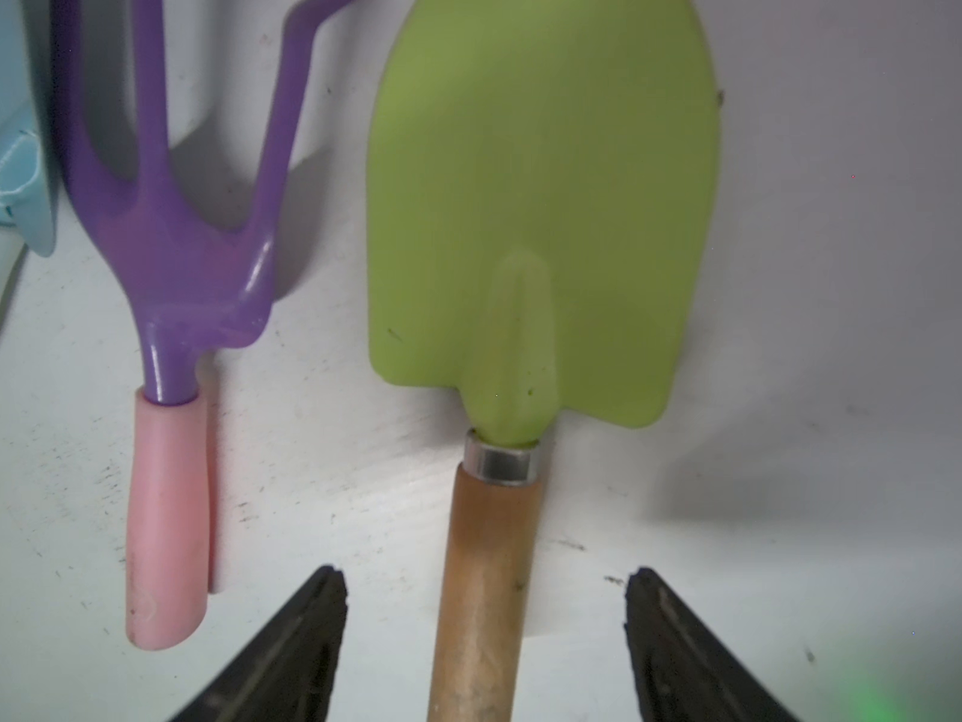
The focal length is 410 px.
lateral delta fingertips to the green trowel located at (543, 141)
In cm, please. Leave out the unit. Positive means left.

-1.3

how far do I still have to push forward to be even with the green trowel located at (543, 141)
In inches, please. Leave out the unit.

1.2

